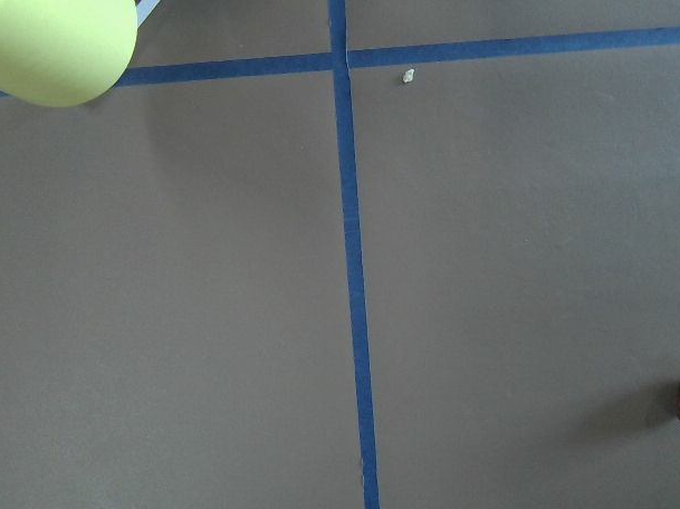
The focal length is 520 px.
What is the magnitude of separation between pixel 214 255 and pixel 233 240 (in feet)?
0.049

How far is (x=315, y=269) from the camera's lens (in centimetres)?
31.9

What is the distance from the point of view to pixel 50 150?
0.307 metres

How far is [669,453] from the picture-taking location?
339 mm

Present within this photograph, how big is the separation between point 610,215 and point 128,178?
291 mm

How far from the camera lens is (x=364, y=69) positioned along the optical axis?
302 millimetres

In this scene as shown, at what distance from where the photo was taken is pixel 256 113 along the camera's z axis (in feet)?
1.002

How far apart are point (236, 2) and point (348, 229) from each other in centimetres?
14.6

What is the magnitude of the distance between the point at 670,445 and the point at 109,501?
0.369 meters

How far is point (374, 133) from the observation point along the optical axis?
0.308 m

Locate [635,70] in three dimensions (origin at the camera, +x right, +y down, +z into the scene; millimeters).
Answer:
(173, -108, 303)

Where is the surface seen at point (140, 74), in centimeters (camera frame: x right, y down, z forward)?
(-11.7, -10.5, 30.2)

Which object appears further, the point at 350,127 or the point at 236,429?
the point at 236,429

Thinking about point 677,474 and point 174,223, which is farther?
point 677,474

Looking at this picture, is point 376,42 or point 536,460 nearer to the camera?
point 376,42

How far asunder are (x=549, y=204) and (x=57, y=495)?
0.366m

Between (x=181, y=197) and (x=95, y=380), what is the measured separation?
130 mm

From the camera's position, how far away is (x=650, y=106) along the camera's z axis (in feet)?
1.006

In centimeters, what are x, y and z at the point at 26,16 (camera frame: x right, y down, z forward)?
(-9.9, -7.5, 16.2)

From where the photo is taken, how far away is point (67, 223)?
31.4cm

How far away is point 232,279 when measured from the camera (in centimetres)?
32.0
